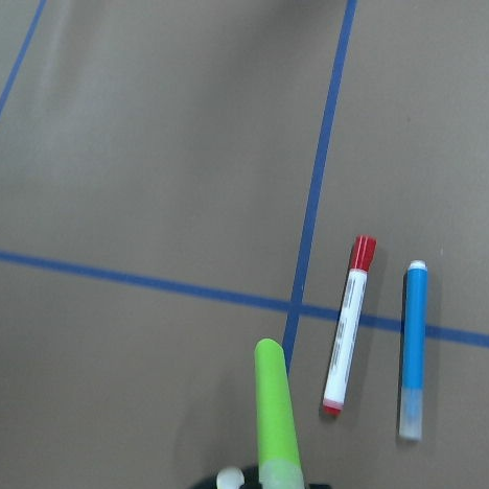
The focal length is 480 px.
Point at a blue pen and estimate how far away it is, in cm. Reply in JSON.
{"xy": [416, 277], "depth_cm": 38.2}
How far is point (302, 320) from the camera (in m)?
0.409
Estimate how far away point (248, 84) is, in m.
0.498
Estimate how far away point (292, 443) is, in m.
0.179
